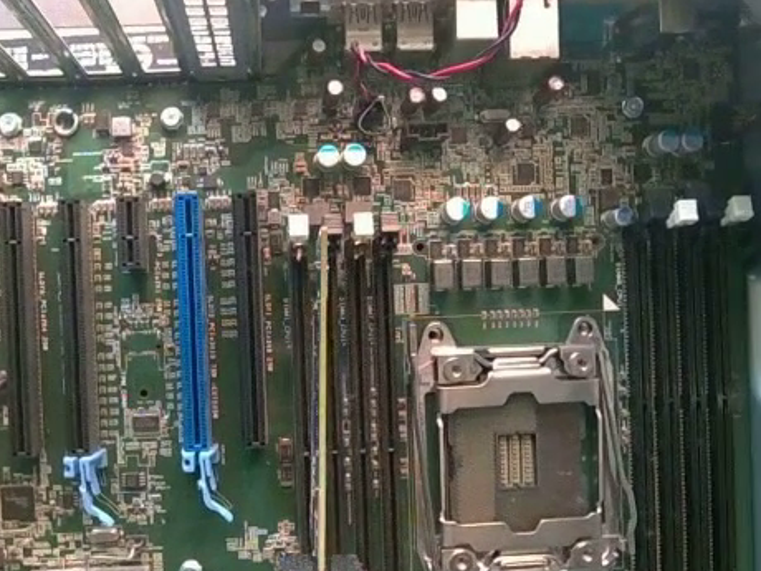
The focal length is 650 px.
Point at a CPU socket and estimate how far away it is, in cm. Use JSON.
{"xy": [513, 455], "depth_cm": 24.0}
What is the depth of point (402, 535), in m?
0.238
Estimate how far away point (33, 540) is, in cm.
23.6
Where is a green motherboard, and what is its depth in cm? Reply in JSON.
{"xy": [315, 318], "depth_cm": 23.6}
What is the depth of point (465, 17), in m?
0.212
